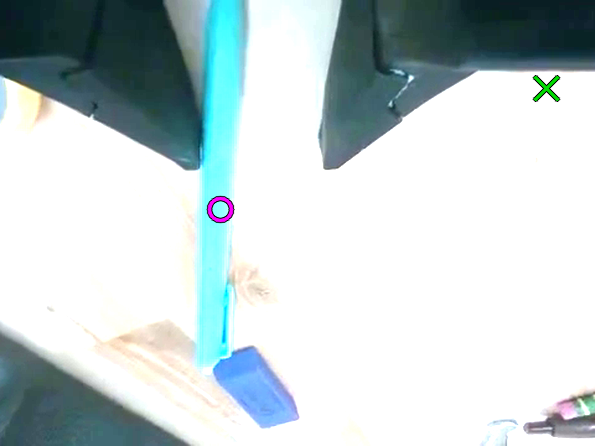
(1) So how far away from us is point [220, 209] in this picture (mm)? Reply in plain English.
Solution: The depth of point [220, 209] is 71 millimetres.
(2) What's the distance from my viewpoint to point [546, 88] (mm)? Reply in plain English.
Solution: The distance between the lens and point [546, 88] is 67 millimetres.
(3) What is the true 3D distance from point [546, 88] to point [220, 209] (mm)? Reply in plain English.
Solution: Straight-line distance, point [546, 88] to point [220, 209]: 59 millimetres.
